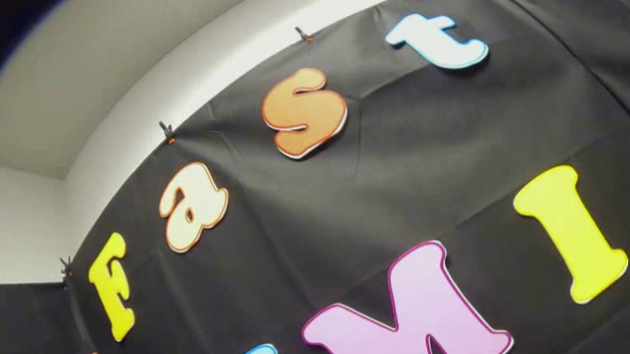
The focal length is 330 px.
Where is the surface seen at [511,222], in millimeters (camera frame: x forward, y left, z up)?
(505, -361, -86)

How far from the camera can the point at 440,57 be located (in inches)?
31.21

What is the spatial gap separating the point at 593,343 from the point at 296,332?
1.992ft

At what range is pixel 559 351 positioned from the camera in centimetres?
35.9

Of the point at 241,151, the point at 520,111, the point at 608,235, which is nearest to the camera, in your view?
the point at 608,235

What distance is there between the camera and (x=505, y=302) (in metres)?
0.44

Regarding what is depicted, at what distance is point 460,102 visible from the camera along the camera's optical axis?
0.70 meters

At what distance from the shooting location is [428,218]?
22.81 inches

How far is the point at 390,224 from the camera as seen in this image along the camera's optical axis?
60.7cm

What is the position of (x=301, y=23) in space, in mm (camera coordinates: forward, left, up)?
(1138, 113, 691)

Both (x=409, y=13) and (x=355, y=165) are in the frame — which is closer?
(x=355, y=165)

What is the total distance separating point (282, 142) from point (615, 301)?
2.837 ft

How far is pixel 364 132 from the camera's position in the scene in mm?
757

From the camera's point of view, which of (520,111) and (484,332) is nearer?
(484,332)

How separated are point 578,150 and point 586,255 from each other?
0.26 metres

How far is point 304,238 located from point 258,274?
147 millimetres

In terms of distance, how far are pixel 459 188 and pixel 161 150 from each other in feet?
3.13

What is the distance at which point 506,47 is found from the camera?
0.73 meters

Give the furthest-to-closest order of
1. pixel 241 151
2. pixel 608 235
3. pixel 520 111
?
pixel 241 151, pixel 520 111, pixel 608 235

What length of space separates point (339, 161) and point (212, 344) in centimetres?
58.9

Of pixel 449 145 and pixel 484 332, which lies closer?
pixel 484 332

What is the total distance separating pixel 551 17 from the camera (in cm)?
70.4

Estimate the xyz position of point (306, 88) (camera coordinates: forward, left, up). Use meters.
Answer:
(0.885, 0.040, 0.283)
